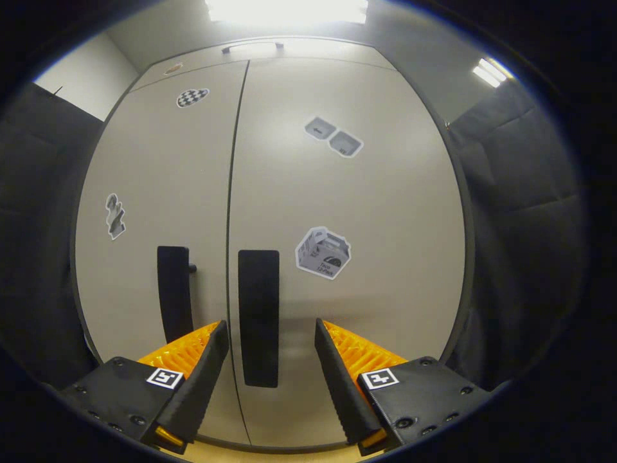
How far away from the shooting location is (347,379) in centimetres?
7.1

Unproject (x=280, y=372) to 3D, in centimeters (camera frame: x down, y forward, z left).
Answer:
(15.6, 15.6, 2.0)

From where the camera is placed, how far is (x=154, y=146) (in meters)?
0.175

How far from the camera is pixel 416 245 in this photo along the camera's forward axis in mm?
183

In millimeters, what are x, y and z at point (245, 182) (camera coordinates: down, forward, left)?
(-51, 178, 57)

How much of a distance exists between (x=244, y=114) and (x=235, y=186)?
0.103 m

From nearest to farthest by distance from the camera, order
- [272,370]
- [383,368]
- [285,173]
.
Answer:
[383,368], [272,370], [285,173]

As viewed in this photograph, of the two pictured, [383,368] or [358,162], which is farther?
[358,162]

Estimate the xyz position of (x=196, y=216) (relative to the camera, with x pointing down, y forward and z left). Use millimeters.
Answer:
(-17, 170, 103)

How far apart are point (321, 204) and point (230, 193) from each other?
0.083 meters

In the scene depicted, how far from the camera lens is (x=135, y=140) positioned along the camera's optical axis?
173 mm

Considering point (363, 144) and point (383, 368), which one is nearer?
point (383, 368)

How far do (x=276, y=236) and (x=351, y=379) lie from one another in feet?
0.443

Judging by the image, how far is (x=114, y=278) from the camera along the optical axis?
150 millimetres

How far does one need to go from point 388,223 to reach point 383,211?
13 millimetres

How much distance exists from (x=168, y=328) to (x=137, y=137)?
266 mm

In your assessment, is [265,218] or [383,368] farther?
[265,218]

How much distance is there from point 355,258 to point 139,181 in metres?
0.246

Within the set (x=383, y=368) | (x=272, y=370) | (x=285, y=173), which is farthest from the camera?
(x=285, y=173)

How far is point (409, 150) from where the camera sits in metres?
0.197

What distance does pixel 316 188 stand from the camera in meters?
0.183

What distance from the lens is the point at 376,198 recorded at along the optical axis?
18.6cm

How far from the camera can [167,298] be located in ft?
0.425
